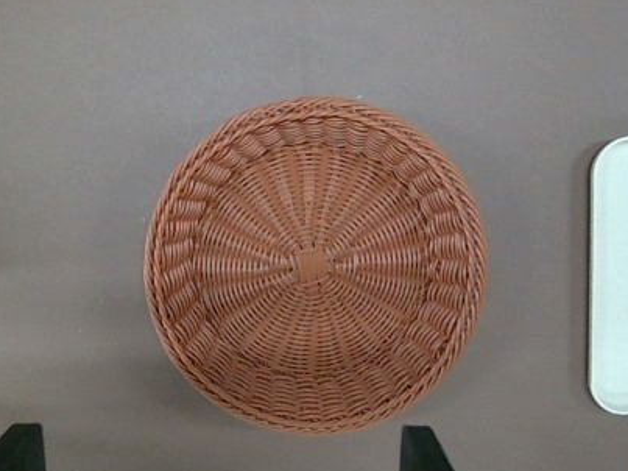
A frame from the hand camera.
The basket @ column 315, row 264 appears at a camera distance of 55.8 centimetres.
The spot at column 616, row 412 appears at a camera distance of 60.0 centimetres.
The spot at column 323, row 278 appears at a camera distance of 56.0 centimetres.
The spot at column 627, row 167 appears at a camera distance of 57.6 centimetres.
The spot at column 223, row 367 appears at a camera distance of 54.5 centimetres.
